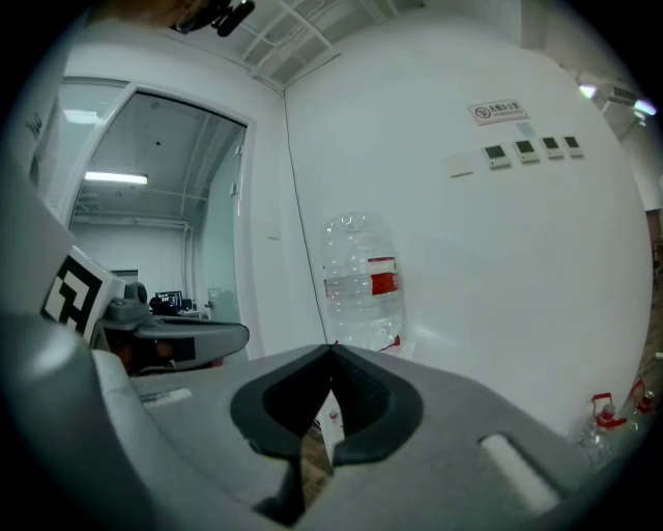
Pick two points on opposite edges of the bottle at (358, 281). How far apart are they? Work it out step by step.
Physical size ≈ 22.6 cm
Edges: (325, 286), (397, 277)
Size in pixels = sqrt((397 - 325)^2 + (286 - 277)^2) = 73 px
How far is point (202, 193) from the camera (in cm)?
260.2
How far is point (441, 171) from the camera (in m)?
0.471
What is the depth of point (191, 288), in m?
3.035
